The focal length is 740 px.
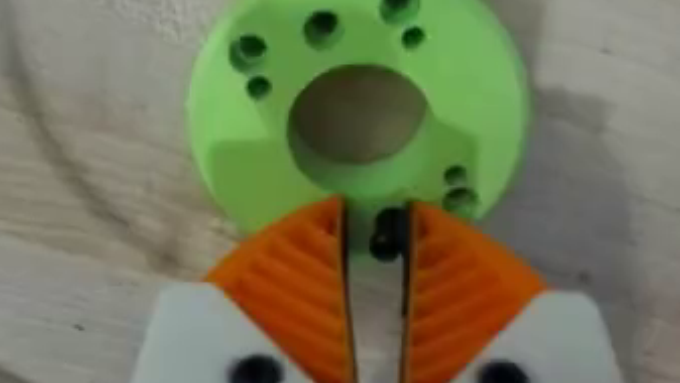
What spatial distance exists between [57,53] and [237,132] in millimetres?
55

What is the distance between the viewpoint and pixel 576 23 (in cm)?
19.5

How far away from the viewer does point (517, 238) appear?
23.0 cm

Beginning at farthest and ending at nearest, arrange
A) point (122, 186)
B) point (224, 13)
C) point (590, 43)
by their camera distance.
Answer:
point (122, 186), point (590, 43), point (224, 13)

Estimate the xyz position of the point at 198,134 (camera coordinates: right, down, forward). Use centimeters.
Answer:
(-3.6, -1.5, 19.0)

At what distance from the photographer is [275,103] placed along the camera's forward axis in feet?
0.605

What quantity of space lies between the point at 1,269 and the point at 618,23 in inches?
7.79

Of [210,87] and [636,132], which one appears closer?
[210,87]

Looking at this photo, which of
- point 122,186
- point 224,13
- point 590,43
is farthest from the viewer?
point 122,186

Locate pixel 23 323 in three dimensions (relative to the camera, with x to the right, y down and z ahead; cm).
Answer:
(-10.4, 4.3, 24.6)

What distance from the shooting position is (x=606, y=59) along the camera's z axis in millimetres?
201

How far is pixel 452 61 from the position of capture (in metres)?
0.180

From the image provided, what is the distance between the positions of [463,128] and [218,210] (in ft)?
0.263

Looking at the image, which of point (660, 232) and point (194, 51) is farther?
point (660, 232)

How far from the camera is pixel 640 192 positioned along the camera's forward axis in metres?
0.221

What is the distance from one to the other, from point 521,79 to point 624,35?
0.037 meters

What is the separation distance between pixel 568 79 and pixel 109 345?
0.170 m

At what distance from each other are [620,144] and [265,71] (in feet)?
0.349

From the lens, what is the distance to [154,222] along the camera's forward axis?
0.226 metres

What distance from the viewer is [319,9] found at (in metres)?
0.173

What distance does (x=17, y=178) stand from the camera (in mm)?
219

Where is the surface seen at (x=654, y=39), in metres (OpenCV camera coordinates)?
(0.086, -0.041, 0.198)

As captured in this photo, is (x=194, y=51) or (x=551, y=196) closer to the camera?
(x=194, y=51)
